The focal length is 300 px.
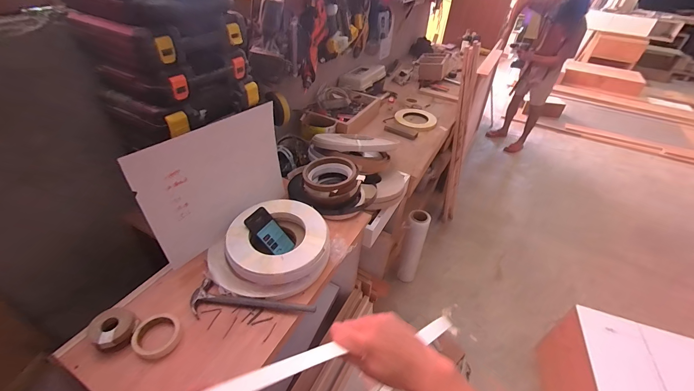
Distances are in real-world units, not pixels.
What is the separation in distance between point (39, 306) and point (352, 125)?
4.532 ft

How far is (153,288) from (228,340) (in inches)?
11.05

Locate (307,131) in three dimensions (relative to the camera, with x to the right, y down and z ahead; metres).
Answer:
(-0.199, -0.325, 1.523)

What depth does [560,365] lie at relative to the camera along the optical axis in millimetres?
1348

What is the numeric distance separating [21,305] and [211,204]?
28.94 inches

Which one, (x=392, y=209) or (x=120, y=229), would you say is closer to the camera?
(x=120, y=229)

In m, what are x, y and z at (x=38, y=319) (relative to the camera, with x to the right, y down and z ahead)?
(-1.020, 0.408, 0.997)

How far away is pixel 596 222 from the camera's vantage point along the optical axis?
7.126ft

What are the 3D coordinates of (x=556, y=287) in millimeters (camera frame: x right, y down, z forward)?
(1308, 576, 1885)

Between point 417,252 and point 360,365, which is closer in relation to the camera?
point 360,365

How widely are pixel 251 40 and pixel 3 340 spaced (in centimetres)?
126.1

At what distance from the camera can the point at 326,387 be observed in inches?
43.00

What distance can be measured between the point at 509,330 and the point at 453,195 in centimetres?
94.4

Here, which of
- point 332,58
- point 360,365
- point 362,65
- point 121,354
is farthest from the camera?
point 362,65

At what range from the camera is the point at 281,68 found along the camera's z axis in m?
1.216

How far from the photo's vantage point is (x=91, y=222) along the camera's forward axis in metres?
0.958

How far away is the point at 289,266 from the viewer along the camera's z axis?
0.788m

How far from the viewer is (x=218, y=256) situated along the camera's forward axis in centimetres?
85.2

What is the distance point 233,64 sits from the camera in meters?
0.824

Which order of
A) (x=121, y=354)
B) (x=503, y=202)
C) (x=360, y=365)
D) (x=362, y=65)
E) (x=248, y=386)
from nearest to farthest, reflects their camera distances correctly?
(x=248, y=386)
(x=360, y=365)
(x=121, y=354)
(x=362, y=65)
(x=503, y=202)

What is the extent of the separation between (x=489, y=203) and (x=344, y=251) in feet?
6.433

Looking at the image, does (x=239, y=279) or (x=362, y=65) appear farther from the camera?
(x=362, y=65)

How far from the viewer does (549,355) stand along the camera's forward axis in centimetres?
144.8
